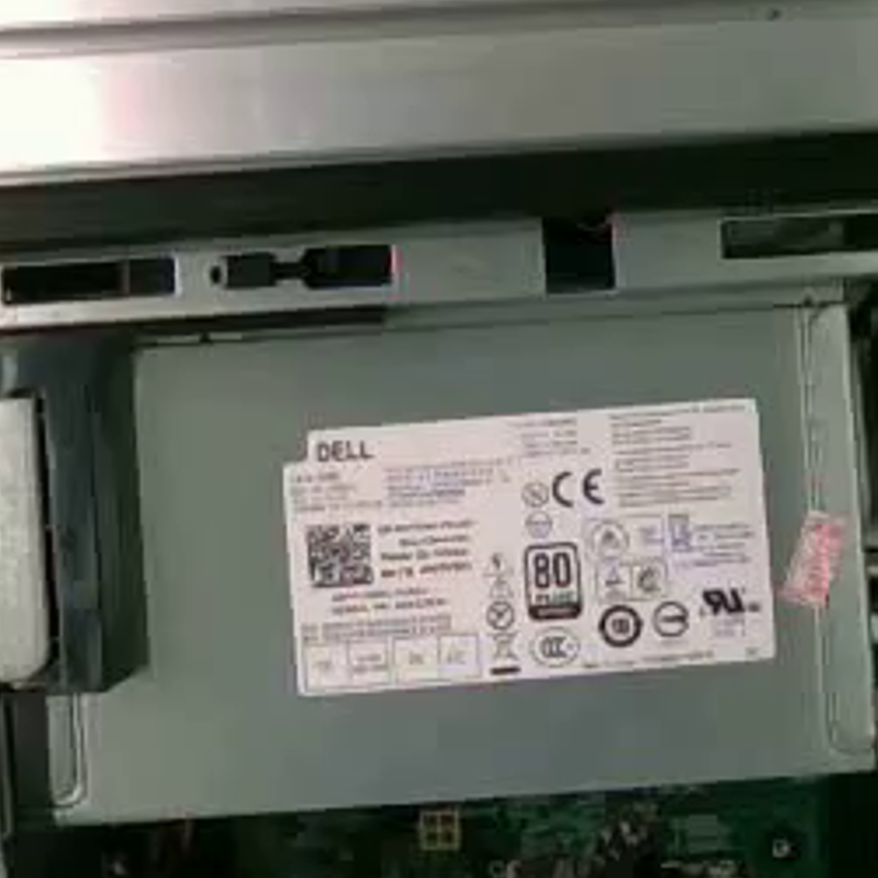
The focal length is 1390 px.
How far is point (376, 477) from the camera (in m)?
0.222
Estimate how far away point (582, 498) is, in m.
0.223
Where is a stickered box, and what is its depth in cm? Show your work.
Location: (463, 571)
Endpoints: (146, 574), (858, 533)
Span in pixels = √((858 - 146)² + (574 - 533)²) = 713 px
True span ≈ 11.5 cm
Distance from the camera = focal length × true span / span in pixels = 1390 × 11.5 / 713 = 22.4 cm
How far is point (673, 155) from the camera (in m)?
0.214
